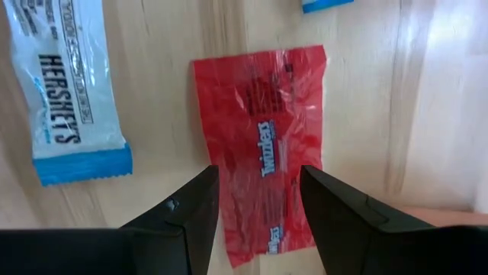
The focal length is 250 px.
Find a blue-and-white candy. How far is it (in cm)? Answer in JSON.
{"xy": [65, 84], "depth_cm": 8.3}
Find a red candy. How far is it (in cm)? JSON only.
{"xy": [263, 145], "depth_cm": 11.7}
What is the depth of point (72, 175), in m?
0.096
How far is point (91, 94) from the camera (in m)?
0.086
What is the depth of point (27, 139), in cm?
9.5
